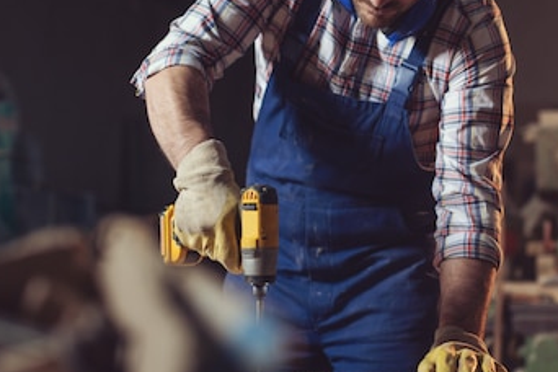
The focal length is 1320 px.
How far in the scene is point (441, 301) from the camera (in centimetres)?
246

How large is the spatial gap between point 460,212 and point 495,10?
44 cm

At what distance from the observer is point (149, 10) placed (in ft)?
32.3

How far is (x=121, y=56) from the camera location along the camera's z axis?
937cm

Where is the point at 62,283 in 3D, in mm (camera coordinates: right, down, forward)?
(-138, 62, 851)

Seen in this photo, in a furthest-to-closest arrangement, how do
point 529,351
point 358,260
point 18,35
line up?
point 18,35 → point 529,351 → point 358,260

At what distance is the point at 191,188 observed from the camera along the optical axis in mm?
2205

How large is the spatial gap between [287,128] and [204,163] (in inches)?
19.9

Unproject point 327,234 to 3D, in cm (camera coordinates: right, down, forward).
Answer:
(10, 10, 263)

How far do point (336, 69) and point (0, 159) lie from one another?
4.33 m

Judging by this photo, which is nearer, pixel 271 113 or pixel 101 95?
pixel 271 113

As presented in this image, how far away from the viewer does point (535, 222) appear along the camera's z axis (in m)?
5.93

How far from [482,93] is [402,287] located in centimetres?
41

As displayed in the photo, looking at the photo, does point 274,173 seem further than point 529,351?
No

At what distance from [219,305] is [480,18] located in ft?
6.29

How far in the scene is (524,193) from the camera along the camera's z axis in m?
7.19

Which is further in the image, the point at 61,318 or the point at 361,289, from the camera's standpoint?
the point at 361,289

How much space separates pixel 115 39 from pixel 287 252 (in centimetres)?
679

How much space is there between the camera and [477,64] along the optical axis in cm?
257

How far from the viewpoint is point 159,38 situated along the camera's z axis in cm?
999

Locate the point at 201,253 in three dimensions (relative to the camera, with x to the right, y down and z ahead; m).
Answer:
(-0.13, 0.12, 2.27)

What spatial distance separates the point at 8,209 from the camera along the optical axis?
6.73m

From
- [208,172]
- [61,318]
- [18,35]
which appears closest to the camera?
[61,318]
